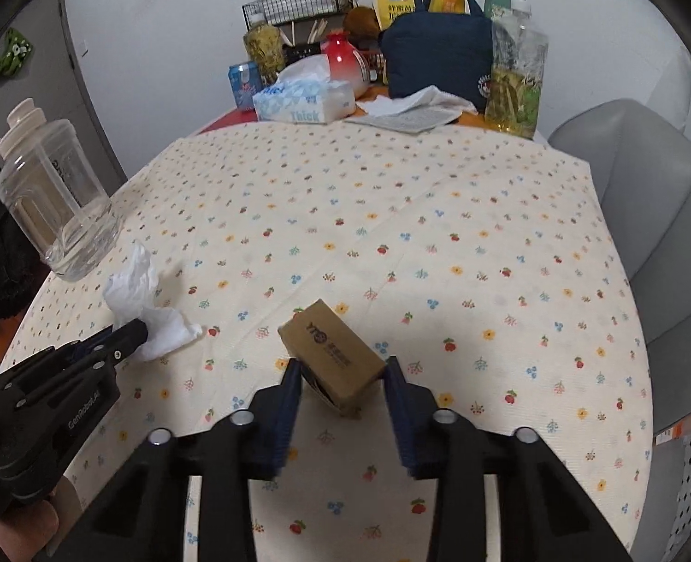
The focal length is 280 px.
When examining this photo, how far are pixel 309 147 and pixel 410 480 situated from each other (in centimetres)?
33.6

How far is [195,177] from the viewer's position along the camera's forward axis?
30.9cm

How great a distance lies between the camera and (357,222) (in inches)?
8.49

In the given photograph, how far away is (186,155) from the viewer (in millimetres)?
373

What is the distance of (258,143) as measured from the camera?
34.3 cm

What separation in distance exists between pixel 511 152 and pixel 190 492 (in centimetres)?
43.5

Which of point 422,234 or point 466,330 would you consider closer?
point 466,330

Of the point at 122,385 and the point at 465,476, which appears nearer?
the point at 465,476

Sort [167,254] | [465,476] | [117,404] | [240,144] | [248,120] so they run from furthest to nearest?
[248,120] → [240,144] → [167,254] → [117,404] → [465,476]

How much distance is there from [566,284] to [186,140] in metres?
0.603

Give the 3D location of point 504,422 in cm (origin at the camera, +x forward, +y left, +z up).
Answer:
(11.5, -8.2, -7.1)

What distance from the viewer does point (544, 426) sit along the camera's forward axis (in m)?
0.108

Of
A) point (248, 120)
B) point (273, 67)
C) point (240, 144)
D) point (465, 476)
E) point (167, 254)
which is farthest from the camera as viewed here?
point (273, 67)

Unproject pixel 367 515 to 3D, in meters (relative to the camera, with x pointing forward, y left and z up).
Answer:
(0.095, -0.010, -0.105)

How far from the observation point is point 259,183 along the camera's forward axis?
27.0 centimetres

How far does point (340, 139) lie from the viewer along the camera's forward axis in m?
0.320

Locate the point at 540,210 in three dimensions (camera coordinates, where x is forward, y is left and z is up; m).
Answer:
(0.215, -0.183, 0.068)

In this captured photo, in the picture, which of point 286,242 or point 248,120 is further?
point 248,120

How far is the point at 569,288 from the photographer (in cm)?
16.0

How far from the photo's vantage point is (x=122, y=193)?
0.338 meters

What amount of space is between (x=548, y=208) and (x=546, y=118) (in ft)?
2.195

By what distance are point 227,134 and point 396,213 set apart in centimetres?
34.8

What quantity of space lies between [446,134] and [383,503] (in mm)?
369
